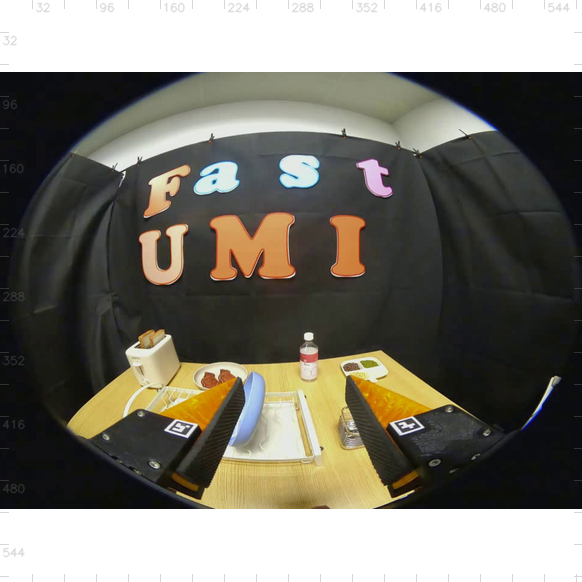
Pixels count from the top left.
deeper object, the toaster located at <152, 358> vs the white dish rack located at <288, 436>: toaster
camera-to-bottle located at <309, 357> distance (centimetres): 56.2
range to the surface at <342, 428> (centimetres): 29.1
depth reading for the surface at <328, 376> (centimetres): 61.7
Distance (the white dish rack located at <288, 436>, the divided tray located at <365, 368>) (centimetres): 40.1
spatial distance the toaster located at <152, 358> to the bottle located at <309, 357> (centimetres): 48.7
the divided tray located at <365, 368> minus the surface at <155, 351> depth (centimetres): 13.2
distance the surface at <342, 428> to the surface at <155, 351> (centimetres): 56.7
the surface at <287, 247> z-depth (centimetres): 76.3
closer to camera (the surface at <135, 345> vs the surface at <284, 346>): surface at <135, 345>
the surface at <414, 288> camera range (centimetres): 80.0
